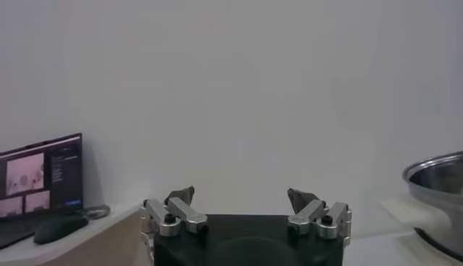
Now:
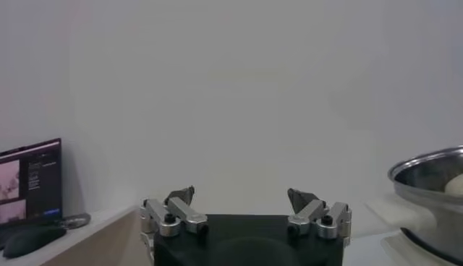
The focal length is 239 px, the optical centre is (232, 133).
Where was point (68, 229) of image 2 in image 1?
[90, 219]
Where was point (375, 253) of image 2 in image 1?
[387, 252]
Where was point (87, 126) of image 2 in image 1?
[106, 121]
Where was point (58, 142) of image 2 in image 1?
[79, 136]
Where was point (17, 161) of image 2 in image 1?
[41, 154]
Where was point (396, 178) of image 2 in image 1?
[410, 179]
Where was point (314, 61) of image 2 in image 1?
[329, 60]
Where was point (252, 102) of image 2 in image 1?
[266, 100]
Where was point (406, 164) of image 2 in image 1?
[422, 165]
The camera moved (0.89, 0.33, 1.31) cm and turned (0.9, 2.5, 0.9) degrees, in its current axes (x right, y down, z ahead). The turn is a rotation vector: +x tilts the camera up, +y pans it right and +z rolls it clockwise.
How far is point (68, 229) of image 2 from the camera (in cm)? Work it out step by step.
In image 1: (90, 219)
Lens distortion: small
With the camera's turn undone = (90, 219) rotated by (-0.9, -2.5, -0.9) degrees = (76, 228)
Disparity in x = 76 - 68 = 8 px, too small to triangulate
Depth by eye ≈ 55.3 cm
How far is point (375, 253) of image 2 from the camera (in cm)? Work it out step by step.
In image 1: (387, 252)
Lens distortion: small
With the camera's turn undone = (387, 252) rotated by (-0.9, -2.5, -0.9) degrees = (376, 251)
Disparity in y = 251 - 253 = -2 px, too small to triangulate
Depth by eye ≈ 51.8 cm
